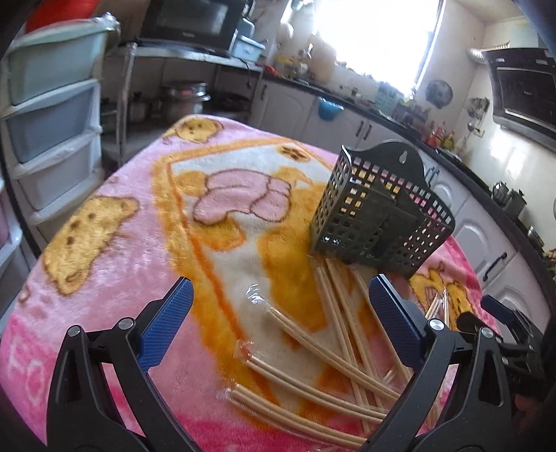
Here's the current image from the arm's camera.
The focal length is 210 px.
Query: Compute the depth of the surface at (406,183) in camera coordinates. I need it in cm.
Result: 26.5
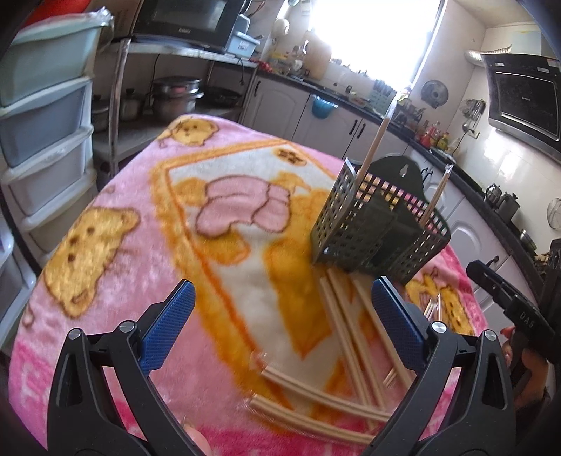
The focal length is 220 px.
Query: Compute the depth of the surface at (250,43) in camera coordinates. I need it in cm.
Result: 104.4
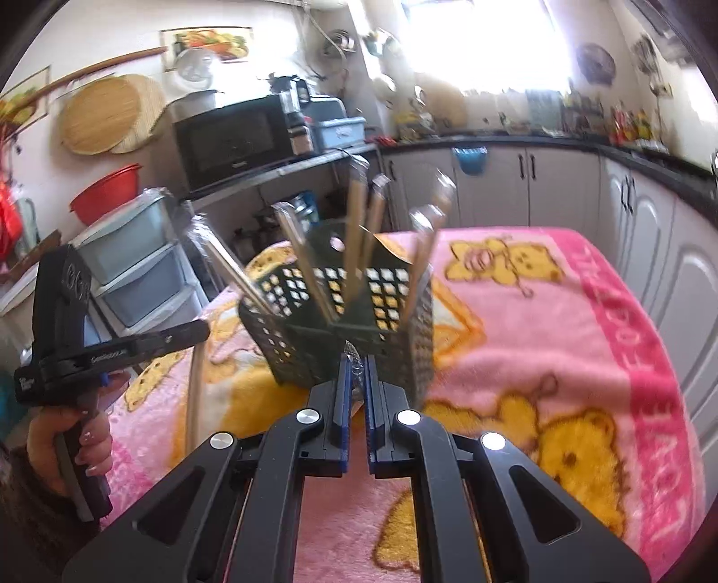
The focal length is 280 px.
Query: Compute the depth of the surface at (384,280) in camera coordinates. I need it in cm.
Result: 25.1
